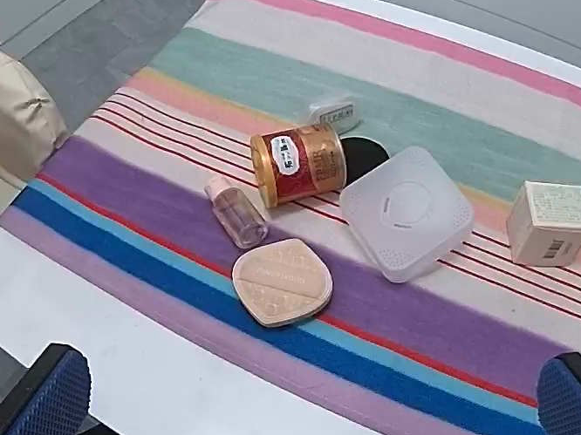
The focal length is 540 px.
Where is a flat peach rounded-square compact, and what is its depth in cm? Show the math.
Position in the image: (280, 280)
Opposite edges: (239, 298), (328, 268)
Size in the image = √((328 − 239)² + (298 − 268)²) = 94 px
Physical size ≈ 6.5 cm
Distance from the camera = focal length × physical size / size in the image = 540 × 6.5 / 94 = 37.3 cm
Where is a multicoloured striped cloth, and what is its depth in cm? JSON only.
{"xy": [482, 137], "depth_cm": 47.9}
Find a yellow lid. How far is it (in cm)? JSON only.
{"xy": [263, 172], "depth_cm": 39.5}
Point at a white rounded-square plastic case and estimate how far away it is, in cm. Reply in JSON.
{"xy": [408, 211], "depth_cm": 38.0}
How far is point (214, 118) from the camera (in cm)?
48.9
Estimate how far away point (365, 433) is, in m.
0.318
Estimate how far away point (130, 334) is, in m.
0.358
